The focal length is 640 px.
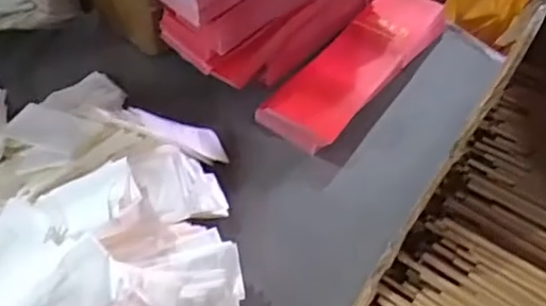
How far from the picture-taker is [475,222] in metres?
0.516

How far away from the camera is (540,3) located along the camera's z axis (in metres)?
0.468

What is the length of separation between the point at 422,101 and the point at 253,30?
0.651ft

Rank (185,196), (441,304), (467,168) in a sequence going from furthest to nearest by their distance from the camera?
(467,168) > (185,196) > (441,304)

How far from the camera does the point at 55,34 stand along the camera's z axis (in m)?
0.706

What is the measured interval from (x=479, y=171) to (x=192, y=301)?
0.287 m

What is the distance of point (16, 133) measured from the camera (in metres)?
0.570

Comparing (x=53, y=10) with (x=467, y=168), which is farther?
(x=53, y=10)

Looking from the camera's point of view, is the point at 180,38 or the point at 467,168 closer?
the point at 467,168

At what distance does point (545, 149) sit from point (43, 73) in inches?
21.38

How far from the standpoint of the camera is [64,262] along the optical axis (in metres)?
0.428

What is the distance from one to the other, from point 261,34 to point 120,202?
0.254 meters

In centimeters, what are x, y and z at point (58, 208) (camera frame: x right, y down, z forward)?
(-16.3, 4.2, 49.1)

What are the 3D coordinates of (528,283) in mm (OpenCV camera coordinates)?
(192, 98, 472)

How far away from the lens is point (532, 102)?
2.237 feet

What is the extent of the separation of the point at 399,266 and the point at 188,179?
0.182m

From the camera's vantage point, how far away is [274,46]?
2.190 feet

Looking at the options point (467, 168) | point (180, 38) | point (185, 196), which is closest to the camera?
point (185, 196)

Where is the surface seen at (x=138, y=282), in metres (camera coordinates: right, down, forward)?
(-0.097, 0.093, 0.466)

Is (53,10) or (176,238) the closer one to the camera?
(176,238)

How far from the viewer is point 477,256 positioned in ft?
1.591

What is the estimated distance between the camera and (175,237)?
505mm

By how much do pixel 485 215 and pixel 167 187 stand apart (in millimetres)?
264
